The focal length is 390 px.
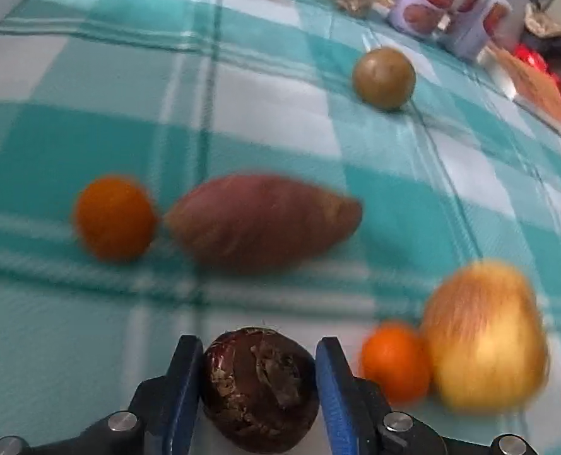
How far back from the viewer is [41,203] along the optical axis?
14.1cm

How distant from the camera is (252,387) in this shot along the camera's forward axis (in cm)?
10.3

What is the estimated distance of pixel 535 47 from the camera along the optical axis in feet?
3.779

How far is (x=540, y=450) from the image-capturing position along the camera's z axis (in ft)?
0.520

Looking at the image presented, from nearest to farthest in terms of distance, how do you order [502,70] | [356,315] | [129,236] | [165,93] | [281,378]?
1. [281,378]
2. [129,236]
3. [356,315]
4. [165,93]
5. [502,70]

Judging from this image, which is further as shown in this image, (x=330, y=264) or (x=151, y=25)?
(x=151, y=25)

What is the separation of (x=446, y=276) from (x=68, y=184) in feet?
0.647

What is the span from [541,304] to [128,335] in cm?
26.5

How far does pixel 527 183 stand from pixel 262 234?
1.067 feet

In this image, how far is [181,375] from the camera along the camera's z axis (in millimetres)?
93

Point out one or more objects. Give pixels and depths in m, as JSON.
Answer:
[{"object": "smaller orange", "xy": [395, 362], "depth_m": 0.134}, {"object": "sweet potato", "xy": [262, 220], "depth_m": 0.135}, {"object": "yellow apple", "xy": [486, 336], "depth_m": 0.128}, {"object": "green round fruit", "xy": [385, 79], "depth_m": 0.261}, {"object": "dark brown chestnut", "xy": [260, 389], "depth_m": 0.103}]

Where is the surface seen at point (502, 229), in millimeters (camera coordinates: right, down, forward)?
(168, -1, 260)

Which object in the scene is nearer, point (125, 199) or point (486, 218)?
point (125, 199)

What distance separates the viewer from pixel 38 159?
15.2cm

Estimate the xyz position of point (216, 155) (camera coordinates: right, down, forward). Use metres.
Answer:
(-0.032, -0.036, 0.192)

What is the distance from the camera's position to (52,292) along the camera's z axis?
12.3 centimetres

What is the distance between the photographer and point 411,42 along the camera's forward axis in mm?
437

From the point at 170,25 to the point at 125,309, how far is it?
0.724ft
